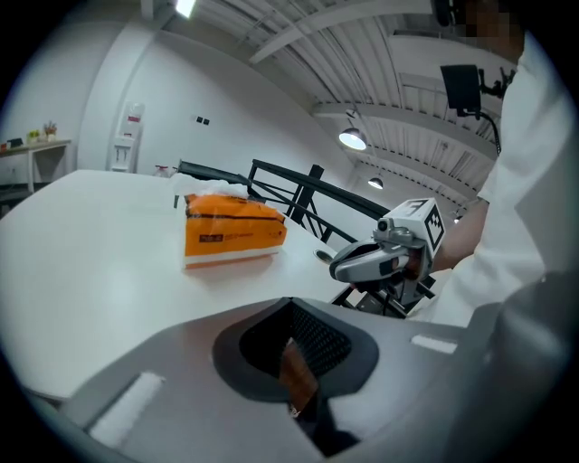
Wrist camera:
**I'd like the distance from the camera to point 200,209. [cm]**
15.3 centimetres

**depth from camera for point 217,229
[cm]**
16.7 centimetres

**Camera distance of point 365,288? [cm]**
15.5 centimetres

**What's nearer the camera in this picture, point 219,223 or point 191,212?**
point 191,212

**Point 260,240 — depth? [cm]**
21.8 centimetres

